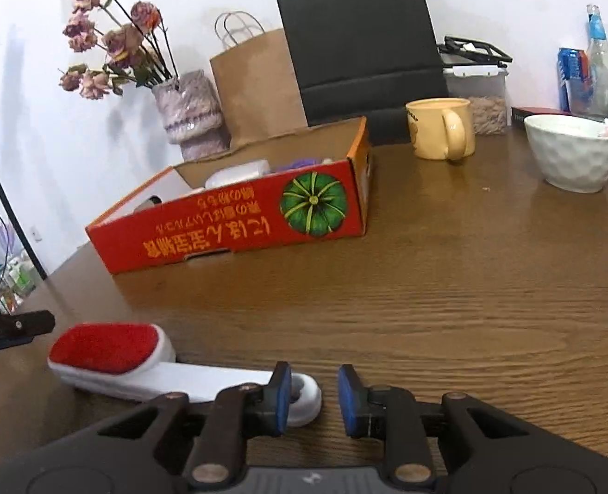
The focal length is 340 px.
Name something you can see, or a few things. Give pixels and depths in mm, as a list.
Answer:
- brown wood-grain table [452, 304]: 197 mm
- yellow ceramic mug [440, 128]: 415 mm
- brown paper bag [257, 91]: 654 mm
- black paper bag [359, 40]: 504 mm
- white dimpled bowl [572, 151]: 250 mm

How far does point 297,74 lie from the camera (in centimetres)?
57.4

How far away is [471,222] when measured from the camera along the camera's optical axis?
0.904ft

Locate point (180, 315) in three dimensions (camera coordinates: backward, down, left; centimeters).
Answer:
(-27.1, 5.5, 10.3)

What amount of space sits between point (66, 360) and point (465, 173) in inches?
17.56

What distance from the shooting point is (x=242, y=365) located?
0.659ft

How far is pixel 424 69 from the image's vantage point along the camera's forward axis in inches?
19.33

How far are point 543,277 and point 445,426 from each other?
17.0 cm

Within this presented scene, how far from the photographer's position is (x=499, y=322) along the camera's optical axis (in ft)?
0.56

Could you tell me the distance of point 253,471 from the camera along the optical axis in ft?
0.17

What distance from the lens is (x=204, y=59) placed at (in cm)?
70.8

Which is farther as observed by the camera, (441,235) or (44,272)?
(44,272)

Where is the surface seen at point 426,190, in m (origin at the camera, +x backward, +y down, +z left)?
(-0.356, -0.063, -0.132)

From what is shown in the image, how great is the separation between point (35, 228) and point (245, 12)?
1488mm

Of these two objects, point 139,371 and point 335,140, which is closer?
point 139,371

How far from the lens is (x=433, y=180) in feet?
1.25

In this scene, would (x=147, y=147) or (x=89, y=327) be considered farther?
(x=147, y=147)

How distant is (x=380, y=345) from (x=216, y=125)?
67.1 centimetres
